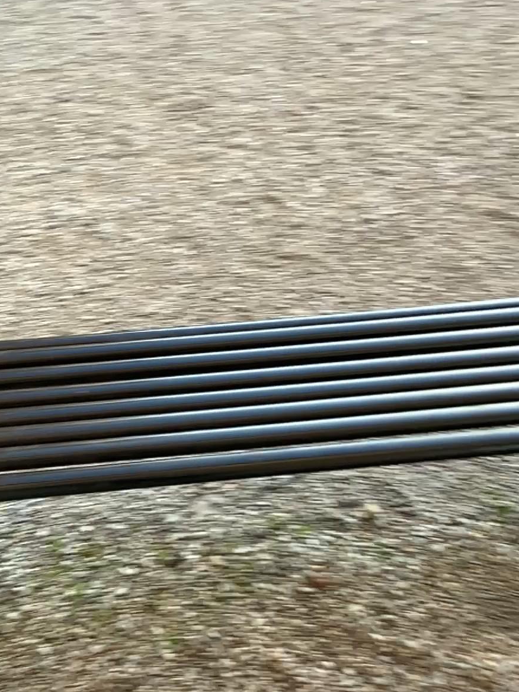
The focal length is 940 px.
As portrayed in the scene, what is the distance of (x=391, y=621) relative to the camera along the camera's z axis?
6.36 feet

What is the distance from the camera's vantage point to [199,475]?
165 cm

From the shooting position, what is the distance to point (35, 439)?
173 centimetres

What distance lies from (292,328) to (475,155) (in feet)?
7.62

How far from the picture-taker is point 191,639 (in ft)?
6.28

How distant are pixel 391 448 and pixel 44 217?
238 centimetres

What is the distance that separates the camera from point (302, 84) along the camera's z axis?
4.98 meters

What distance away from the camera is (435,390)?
5.98ft

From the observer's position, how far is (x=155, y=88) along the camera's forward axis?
498 cm

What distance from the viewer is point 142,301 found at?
312cm

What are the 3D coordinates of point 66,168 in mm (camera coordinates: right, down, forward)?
(-845, -776, 4119)

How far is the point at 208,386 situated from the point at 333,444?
0.31 meters

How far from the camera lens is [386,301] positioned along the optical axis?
10.2 ft

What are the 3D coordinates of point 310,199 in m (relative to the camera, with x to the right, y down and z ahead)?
(0.21, -0.58, 3.76)

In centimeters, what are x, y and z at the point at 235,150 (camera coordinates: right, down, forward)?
(-11, -87, 422)

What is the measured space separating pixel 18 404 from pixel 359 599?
82 cm

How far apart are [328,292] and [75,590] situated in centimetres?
144
